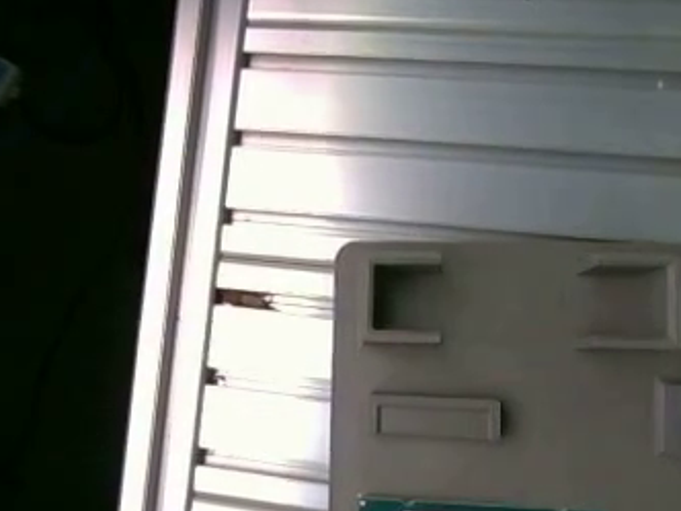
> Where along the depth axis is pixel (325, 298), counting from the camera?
around 0.391m
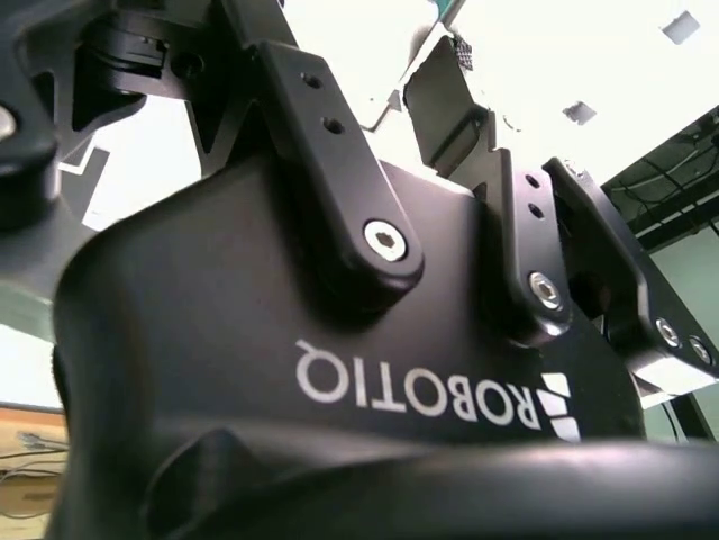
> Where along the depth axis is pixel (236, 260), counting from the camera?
around 0.069m
